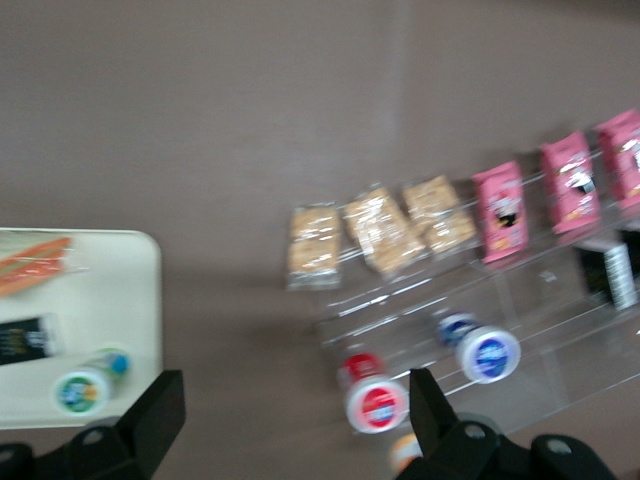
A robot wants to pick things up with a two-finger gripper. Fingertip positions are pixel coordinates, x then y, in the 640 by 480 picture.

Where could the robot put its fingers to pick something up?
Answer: [[464, 224], [524, 217]]

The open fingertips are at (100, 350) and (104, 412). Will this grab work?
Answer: Yes

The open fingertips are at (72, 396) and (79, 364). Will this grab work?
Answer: No

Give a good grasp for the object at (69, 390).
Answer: [[69, 359], [116, 403]]

